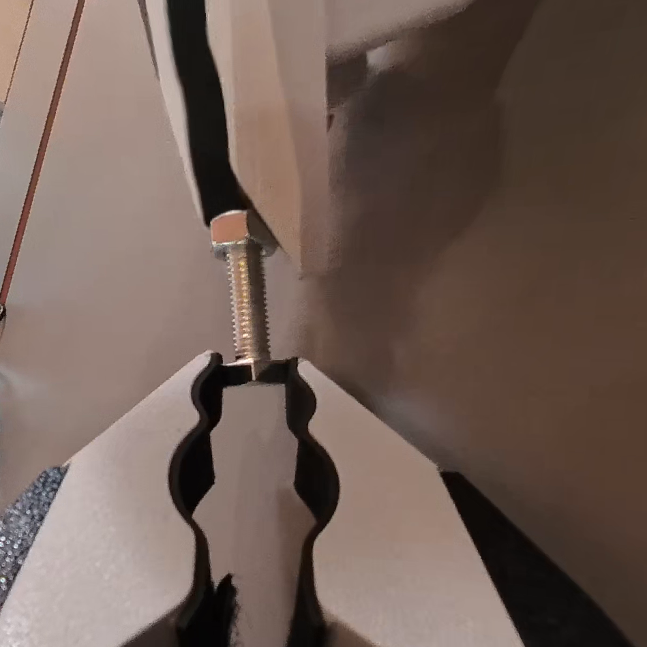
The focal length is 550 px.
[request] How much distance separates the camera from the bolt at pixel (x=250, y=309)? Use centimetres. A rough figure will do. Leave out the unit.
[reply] 14
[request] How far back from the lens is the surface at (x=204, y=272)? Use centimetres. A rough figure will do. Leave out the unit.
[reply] 21
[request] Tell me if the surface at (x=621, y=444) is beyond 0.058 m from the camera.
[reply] Yes
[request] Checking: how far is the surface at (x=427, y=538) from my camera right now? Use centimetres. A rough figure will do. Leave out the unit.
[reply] 8
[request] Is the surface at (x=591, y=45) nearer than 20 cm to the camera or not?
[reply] Yes
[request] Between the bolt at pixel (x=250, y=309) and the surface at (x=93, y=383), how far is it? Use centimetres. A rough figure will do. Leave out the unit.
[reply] 15
